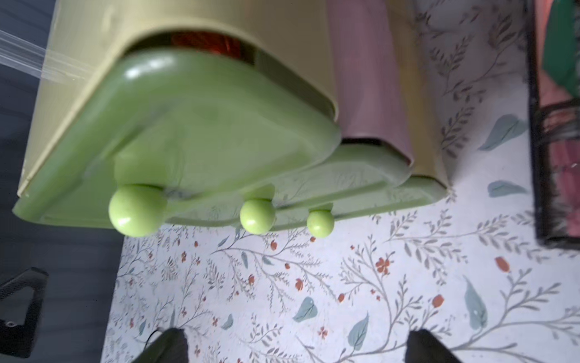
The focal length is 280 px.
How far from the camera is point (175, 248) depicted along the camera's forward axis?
499 mm

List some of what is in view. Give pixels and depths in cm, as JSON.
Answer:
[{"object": "top drawer", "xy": [192, 132], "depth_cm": 8.3}]

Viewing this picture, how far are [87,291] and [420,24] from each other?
785 millimetres

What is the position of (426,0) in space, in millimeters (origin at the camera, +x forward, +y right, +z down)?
(262, 130, -159)

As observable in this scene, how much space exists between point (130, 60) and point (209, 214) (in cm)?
15.2

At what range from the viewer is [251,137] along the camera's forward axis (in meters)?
0.086

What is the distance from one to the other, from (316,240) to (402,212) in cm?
9.5

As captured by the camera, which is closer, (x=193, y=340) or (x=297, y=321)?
(x=297, y=321)

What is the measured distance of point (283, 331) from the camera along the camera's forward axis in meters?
0.304

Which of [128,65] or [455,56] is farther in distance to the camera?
[455,56]

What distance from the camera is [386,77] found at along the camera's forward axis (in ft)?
0.455

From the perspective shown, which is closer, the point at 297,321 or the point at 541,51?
the point at 541,51

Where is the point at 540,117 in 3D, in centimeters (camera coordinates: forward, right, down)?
(13.3, 12.3, -2.9)

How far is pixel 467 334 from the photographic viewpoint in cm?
19.2

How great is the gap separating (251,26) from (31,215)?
16.5 cm

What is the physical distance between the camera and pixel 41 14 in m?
0.494

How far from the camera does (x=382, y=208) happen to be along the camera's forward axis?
230 millimetres

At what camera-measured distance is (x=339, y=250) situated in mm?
276
